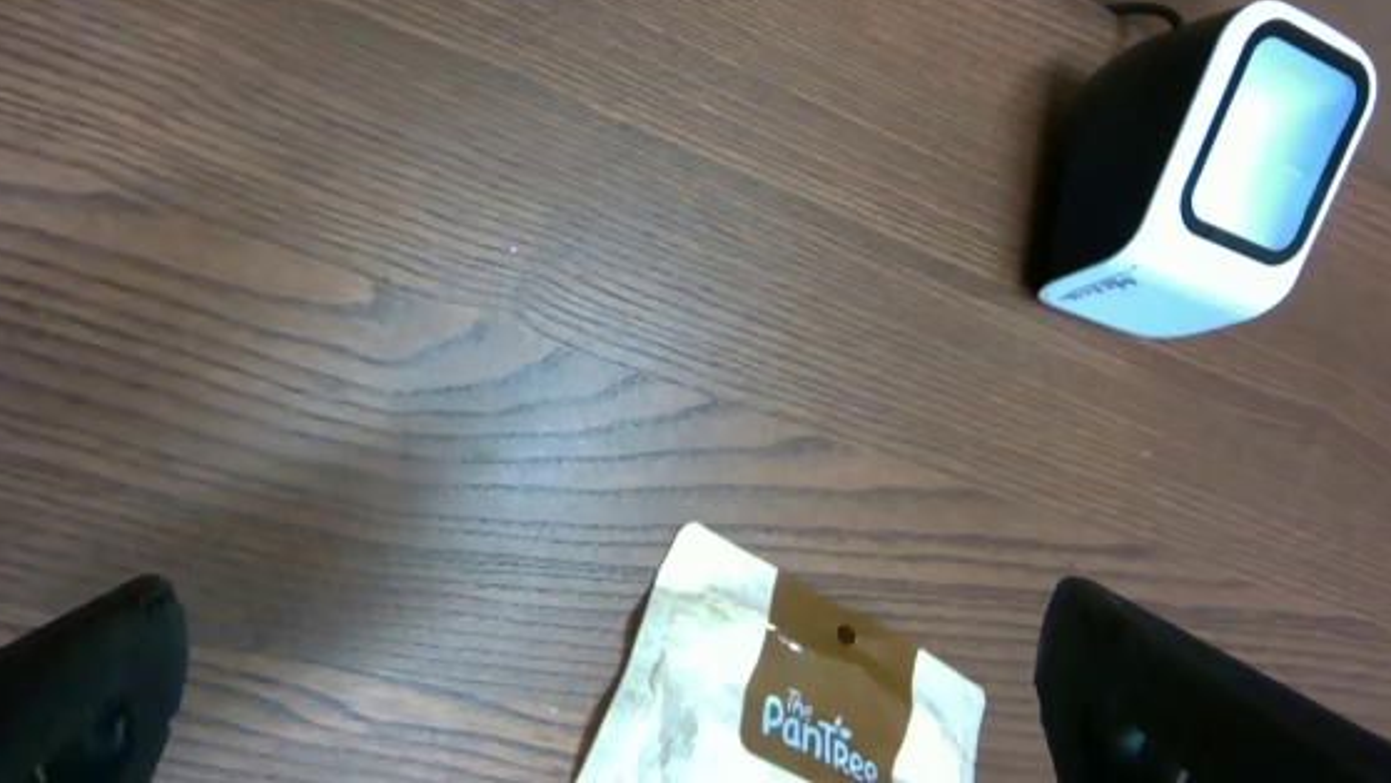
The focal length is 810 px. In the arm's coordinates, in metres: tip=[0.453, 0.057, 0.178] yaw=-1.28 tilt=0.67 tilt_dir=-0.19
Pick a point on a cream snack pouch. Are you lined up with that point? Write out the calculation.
Cream snack pouch: at (774, 691)
Going straight down, the gripper lands at: (402, 503)
Gap right in the picture ≈ 0.129 m
Gap up in the picture ≈ -0.067 m
Picture right, in the arm's axes = (cos(yaw), sin(yaw)) = (cos(-1.28), sin(-1.28)) = (0.287, -0.958)
Picture up, in the arm's axes = (-sin(yaw), cos(yaw)) = (0.958, 0.287)
Move = gap right * picture right + gap up * picture up = 0.129 * (0.287, -0.958) + (-0.067) * (0.958, 0.287) = (-0.027, -0.143) m
Goal = tip + move = (0.453, 0.057) + (-0.027, -0.143) = (0.426, -0.086) m
Distance to move = sqrt((-0.027)^2 + (-0.143)^2) = 0.146 m
Lined up (within 0.02 m)? 0.146 >= 0.02, so no
